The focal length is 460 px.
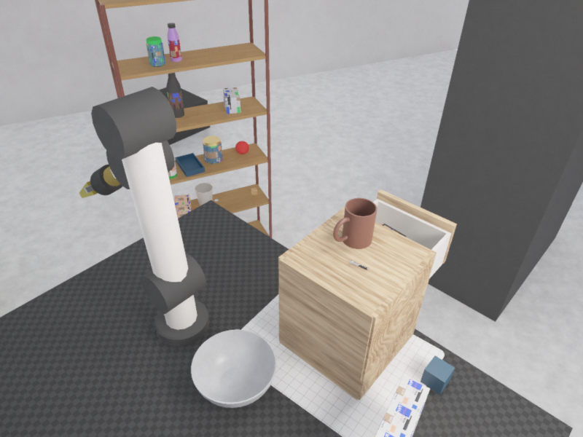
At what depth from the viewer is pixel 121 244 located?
2.59m

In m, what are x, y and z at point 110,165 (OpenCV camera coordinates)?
(-0.407, -0.119, 1.039)

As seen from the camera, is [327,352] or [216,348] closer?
[327,352]

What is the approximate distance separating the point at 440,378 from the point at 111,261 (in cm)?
95.2

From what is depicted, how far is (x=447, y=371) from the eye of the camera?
1.03 m

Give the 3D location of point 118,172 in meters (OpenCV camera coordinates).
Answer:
(-0.383, -0.102, 1.025)

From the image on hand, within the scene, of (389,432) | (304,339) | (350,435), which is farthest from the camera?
(304,339)

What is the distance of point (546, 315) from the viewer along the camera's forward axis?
2.23 meters

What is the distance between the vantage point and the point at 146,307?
4.033 feet

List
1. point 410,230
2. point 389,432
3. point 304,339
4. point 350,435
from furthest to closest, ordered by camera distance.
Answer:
1. point 410,230
2. point 304,339
3. point 350,435
4. point 389,432

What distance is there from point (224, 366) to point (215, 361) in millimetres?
26

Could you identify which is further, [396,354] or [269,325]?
[269,325]

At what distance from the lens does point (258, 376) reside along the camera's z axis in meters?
1.07

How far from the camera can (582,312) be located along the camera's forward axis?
2248mm

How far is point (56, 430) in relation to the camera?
97.0cm

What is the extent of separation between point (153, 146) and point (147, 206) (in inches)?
5.04

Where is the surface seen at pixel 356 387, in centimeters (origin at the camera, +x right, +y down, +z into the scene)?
(14.2, 36.8, 100.6)

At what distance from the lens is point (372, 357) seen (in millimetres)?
955

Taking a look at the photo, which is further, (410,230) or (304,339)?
(410,230)

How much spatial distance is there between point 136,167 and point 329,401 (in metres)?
0.65

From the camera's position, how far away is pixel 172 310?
108.9 cm

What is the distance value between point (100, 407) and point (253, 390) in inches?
13.07

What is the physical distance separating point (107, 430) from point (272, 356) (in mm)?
375
